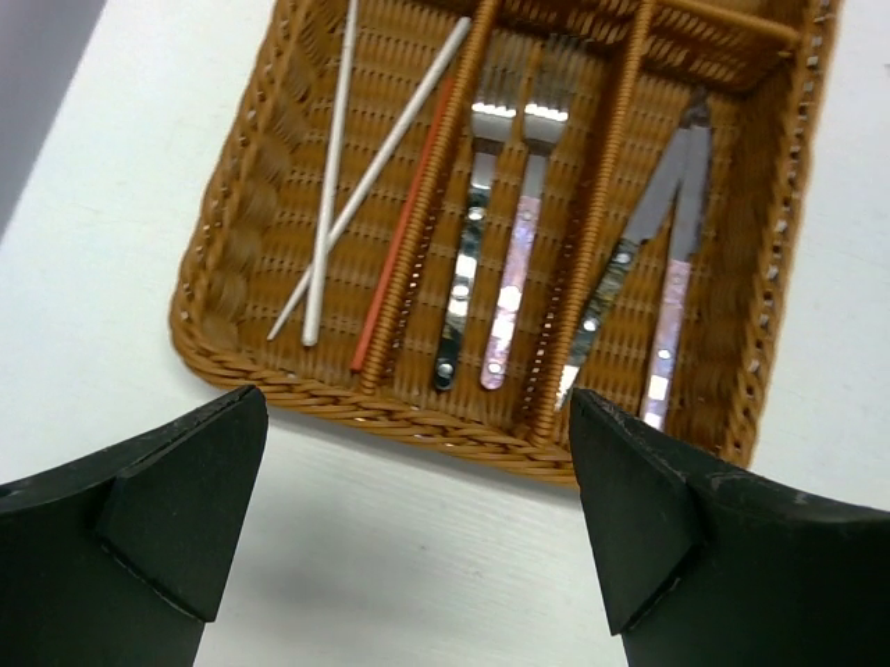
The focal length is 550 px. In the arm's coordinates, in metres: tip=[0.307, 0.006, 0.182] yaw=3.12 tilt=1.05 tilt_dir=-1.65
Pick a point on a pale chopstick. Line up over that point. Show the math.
Pale chopstick: pixel (298, 291)
Going straight down, the gripper lands at: (402, 413)
Offset right in the picture ~ -0.060 m
Offset up in the picture ~ 0.071 m
Picture right, in the arm's axes = (cos(yaw), sin(yaw)) = (cos(3.12), sin(3.12)) = (-1.000, 0.022)
Picture up, in the arm's axes = (-sin(yaw), cos(yaw)) = (-0.022, -1.000)
Move = offset right * picture right + offset up * picture up = -0.060 * (-1.000, 0.022) + 0.071 * (-0.022, -1.000) = (0.058, -0.072) m
Goal = tip + move = (0.307, 0.006) + (0.058, -0.072) = (0.365, -0.066) m
Length of the move = sqrt(0.058**2 + (-0.072)**2) = 0.092 m
Lined up before the move (within 0.02 m)? 0.092 >= 0.02, so no
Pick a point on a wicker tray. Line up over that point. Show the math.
Wicker tray: pixel (758, 52)
Going straight down, the gripper lands at: (402, 413)
Offset right in the picture ~ 0.202 m
Offset up in the picture ~ 0.207 m
Picture right, in the arm's axes = (cos(yaw), sin(yaw)) = (cos(3.12), sin(3.12)) = (-1.000, 0.022)
Picture up, in the arm's axes = (-sin(yaw), cos(yaw)) = (-0.022, -1.000)
Move = offset right * picture right + offset up * picture up = 0.202 * (-1.000, 0.022) + 0.207 * (-0.022, -1.000) = (-0.207, -0.203) m
Goal = tip + move = (0.307, 0.006) + (-0.207, -0.203) = (0.100, -0.197) m
Length of the move = sqrt((-0.207)**2 + (-0.203)**2) = 0.290 m
Lined up before the move (within 0.02 m)? 0.290 >= 0.02, so no
